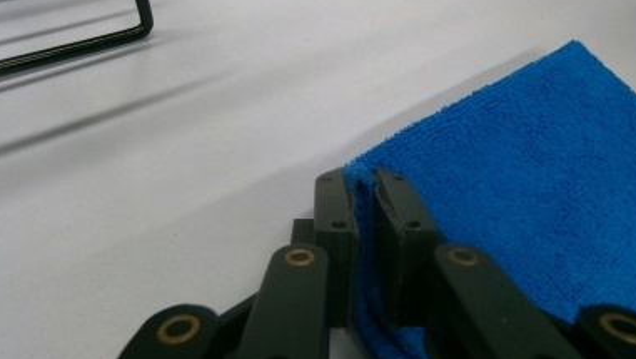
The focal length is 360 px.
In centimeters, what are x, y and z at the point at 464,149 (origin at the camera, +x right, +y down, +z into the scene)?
(4.6, -0.9, 11.2)

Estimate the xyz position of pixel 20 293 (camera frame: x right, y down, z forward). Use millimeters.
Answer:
(-75, 29, 91)

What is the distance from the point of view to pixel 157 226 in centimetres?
10.5

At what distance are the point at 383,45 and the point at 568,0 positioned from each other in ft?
0.413

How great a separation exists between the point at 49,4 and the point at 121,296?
109 mm

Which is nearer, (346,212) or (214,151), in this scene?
(346,212)

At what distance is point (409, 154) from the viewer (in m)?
0.104

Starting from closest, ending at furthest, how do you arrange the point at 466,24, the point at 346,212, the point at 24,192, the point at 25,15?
the point at 346,212 → the point at 24,192 → the point at 25,15 → the point at 466,24

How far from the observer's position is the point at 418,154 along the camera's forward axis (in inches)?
4.14

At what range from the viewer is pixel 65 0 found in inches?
5.16

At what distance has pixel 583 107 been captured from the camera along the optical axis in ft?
0.454

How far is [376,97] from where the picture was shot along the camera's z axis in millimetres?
141

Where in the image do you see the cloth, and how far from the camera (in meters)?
(533,172), 0.114 meters

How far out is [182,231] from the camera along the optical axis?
0.346 ft

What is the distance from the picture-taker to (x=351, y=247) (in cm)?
7.4

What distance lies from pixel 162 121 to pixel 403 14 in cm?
11.6

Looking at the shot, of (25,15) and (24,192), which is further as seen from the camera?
(25,15)

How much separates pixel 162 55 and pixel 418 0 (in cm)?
11.8
